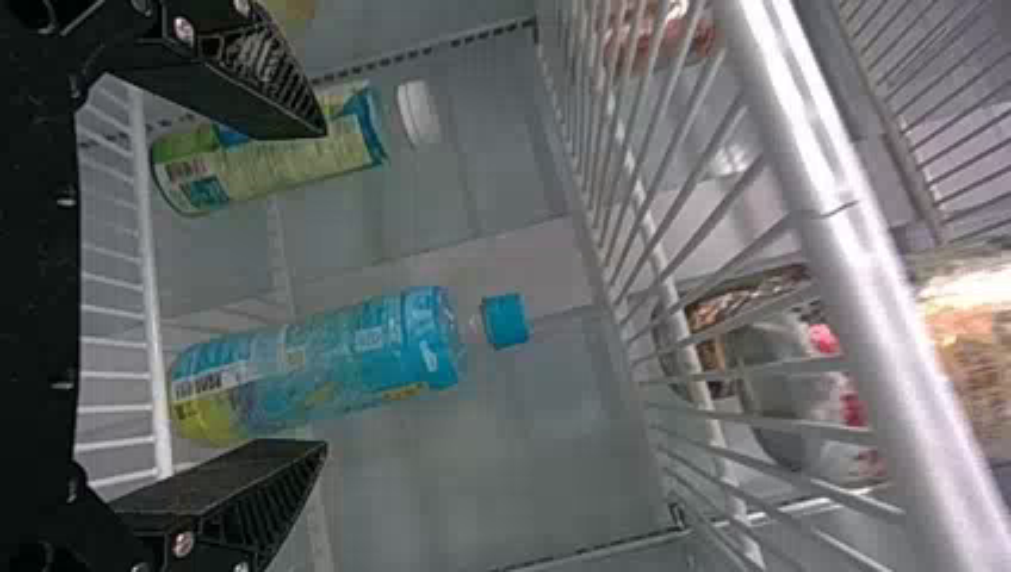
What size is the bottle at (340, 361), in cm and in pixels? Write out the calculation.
Physical size ≈ 20.1 cm
Edges: (169, 405), (523, 315)
Apparent size = sqrt((523 - 169)^2 + (405 - 315)^2) = 365 px
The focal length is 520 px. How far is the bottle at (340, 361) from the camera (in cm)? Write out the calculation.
Depth = focal length * physical size / apparent size = 520 * 20.1 / 365 = 28.6 cm
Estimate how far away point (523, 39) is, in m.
0.497
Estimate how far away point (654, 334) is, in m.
0.327
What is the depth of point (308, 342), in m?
0.284
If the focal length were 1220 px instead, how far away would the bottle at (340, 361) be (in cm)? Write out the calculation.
Depth = focal length * physical size / apparent size = 1220 * 20.1 / 365 = 67.2 cm
